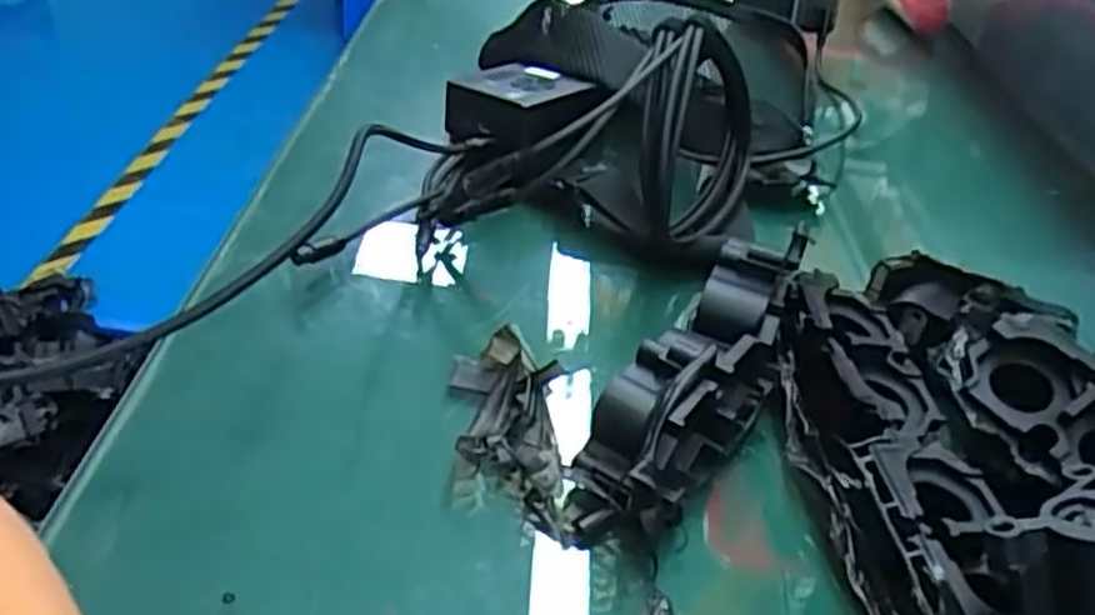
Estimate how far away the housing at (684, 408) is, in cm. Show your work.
Edge pixels: (807, 239), (565, 532)
Physical size ≈ 18.0 cm
Size in the image = √((807 − 565)² + (532 − 239)²) = 380 px
Focal length ≈ 900 px
Depth = focal length × physical size / size in the image = 900 × 18.0 / 380 = 42.6 cm
